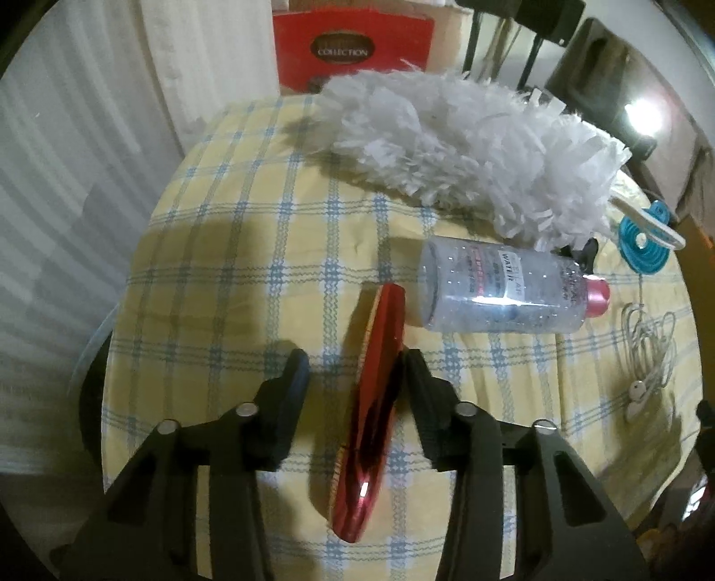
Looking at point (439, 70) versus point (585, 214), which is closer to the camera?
point (585, 214)

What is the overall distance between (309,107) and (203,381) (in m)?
0.24

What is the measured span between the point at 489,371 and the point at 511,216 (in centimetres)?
8.2

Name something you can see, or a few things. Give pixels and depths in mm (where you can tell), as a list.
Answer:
- glossy red tube [375,402]: 104 mm
- pink cap [597,297]
- white feather duster [469,152]: 120 mm
- yellow checked tablecloth [223,290]: 137 mm

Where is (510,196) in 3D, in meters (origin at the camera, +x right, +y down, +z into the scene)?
(0.082, -0.048, 0.123)

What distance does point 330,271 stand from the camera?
0.470ft

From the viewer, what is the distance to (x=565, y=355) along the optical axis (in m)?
0.13

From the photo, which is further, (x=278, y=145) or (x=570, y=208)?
(x=278, y=145)

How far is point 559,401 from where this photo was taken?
11.5 cm

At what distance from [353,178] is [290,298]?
9.1 centimetres

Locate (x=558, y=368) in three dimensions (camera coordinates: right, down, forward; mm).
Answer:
(118, 47, 123)

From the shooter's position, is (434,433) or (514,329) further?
(514,329)

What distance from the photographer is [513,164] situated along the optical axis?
11.5cm

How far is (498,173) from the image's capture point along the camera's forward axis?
12.0cm

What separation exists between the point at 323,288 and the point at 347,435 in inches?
2.83

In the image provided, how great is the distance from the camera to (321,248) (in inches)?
5.87

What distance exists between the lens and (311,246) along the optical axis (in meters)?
0.15

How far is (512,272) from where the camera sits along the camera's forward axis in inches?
4.38
